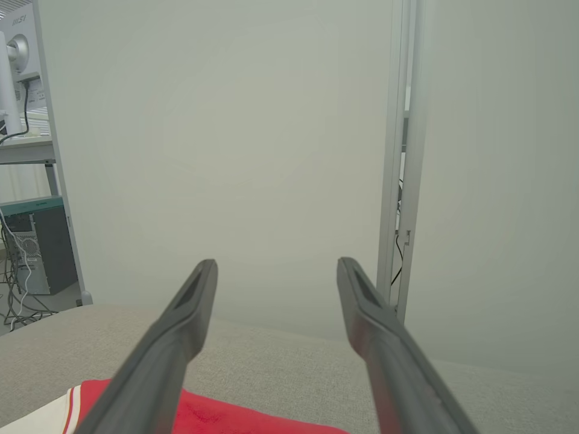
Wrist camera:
- the point at [80, 94] distance to camera (mm): 838
- the point at [159, 47] distance to camera (mm): 751
- the point at [514, 93] distance to camera (mm): 573
- the point at [388, 214] distance to camera (mm): 673
- the point at [34, 158] distance to camera (mm): 1122
- the point at [195, 113] distance to camera (mm): 755
- estimated depth of the point at [461, 74] (mm): 594
- range the point at [195, 113] to the point at [514, 93] (mm): 671
